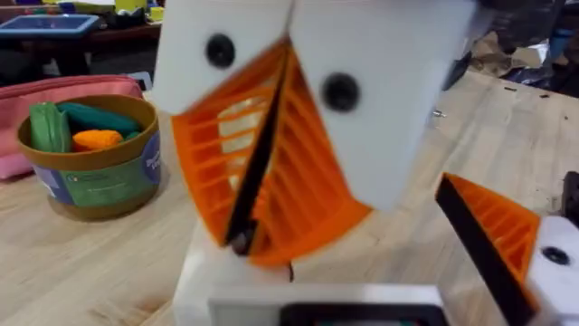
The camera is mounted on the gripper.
Prompt: Not the pixel distance, the real one: how far is the spot at (355, 218) from the spot at (558, 66)?
Response: 175.5 cm

Prompt: Estimate the distance from the camera to the spot at (473, 165).
Response: 51.5 cm

Prompt: The spot at (538, 228) vs the spot at (14, 294): is the first one farther from the camera?
Response: no

Prompt: Estimate depth: the spot at (61, 21).
Response: 128.5 cm

Prompt: For the spot at (535, 99) and the spot at (558, 66), which is farther from the camera?
Response: the spot at (558, 66)

Prompt: What's the camera depth reading for the spot at (355, 218)?
Response: 12.0 cm

